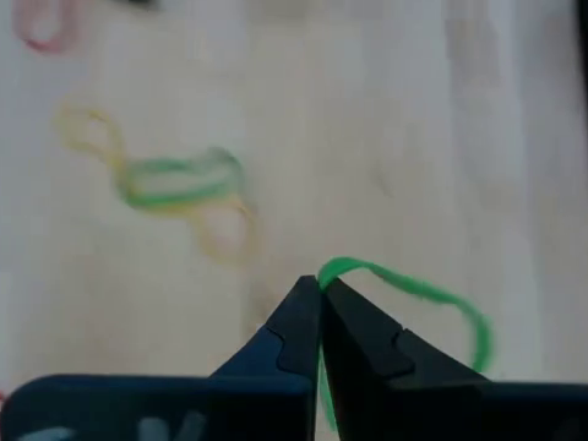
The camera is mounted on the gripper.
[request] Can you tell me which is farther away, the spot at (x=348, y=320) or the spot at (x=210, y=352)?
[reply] the spot at (x=210, y=352)
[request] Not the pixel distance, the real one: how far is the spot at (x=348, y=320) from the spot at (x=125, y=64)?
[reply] 9.8 inches
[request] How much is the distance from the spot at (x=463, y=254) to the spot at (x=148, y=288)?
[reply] 7.8 inches
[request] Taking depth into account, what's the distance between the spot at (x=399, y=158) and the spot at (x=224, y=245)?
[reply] 5.0 inches
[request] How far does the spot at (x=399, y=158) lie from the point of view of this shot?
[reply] 10.4 inches
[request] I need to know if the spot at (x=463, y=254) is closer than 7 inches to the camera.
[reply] no
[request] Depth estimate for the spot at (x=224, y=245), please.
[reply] 9.7 inches
